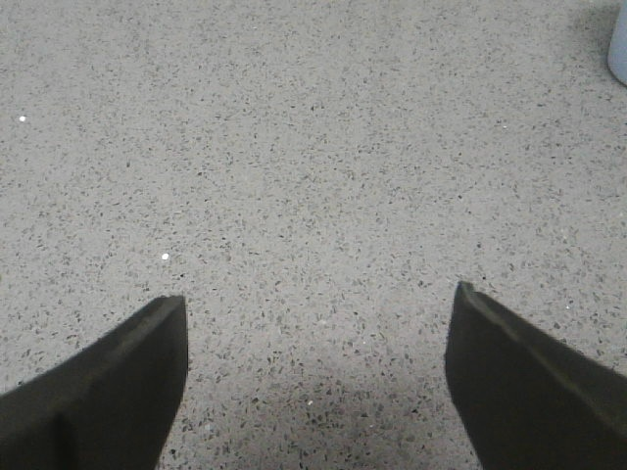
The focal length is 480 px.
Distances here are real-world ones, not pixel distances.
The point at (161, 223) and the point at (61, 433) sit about 235 millimetres from each other.
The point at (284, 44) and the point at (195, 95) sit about 80 millimetres from each other.
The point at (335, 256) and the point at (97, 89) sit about 219 millimetres from each other.
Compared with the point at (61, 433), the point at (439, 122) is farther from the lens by 256 millimetres.
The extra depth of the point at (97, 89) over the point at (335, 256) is 80 millimetres.
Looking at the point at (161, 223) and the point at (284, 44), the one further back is the point at (284, 44).
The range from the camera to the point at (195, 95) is 344 millimetres.
